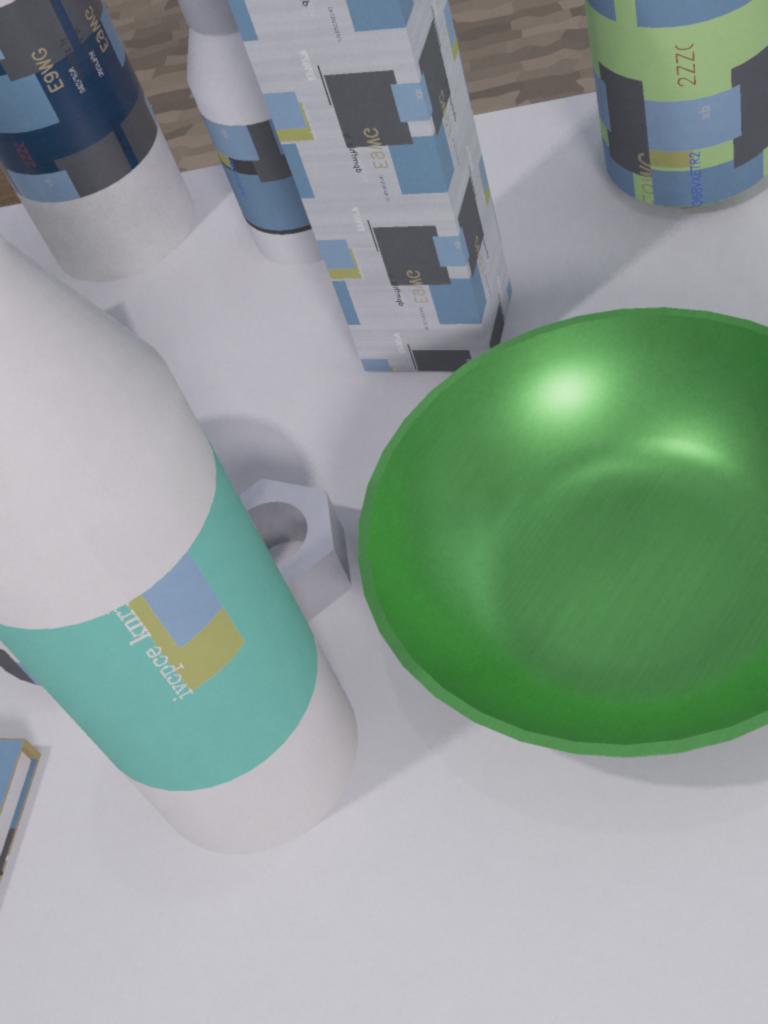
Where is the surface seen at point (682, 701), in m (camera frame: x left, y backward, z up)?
(-0.076, -0.325, -0.048)

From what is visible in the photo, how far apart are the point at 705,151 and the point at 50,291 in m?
0.27

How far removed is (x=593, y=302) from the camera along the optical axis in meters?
0.43

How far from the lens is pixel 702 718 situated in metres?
0.31

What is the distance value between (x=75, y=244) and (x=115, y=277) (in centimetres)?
2.0

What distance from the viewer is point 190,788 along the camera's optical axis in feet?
1.00

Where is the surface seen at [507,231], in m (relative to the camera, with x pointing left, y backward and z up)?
(-0.044, -0.458, 0.101)

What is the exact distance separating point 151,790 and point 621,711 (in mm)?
120

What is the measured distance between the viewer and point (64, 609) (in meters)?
0.24

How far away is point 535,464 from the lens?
37.9cm

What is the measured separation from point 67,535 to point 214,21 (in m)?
0.24

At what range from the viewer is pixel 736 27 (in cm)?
38.4

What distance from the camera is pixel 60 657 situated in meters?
0.26

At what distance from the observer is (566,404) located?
0.38 m

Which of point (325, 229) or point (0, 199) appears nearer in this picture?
point (325, 229)

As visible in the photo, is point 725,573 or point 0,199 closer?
point 725,573

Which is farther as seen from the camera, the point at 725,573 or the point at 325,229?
the point at 325,229
